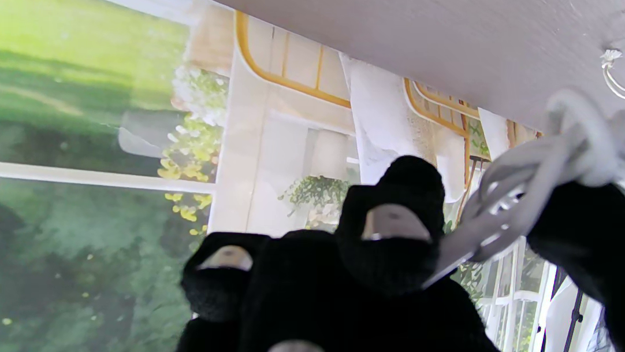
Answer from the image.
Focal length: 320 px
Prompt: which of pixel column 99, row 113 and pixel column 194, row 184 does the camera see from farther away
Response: pixel column 194, row 184

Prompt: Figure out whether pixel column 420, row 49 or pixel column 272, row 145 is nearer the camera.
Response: pixel column 420, row 49

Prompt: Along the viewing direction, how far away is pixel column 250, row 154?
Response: 40.4 centimetres

